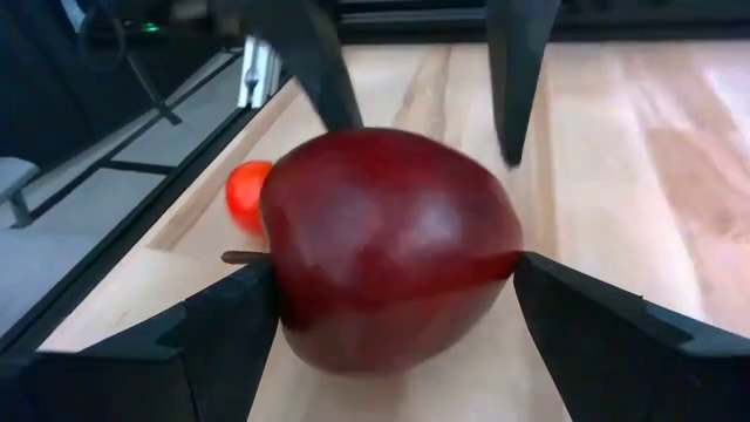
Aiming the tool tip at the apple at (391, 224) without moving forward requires 0.2 in to the left and 0.9 in up.
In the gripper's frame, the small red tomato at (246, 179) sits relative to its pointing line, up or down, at 0.5 in up.
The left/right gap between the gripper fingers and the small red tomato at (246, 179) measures 2.5 in to the left.
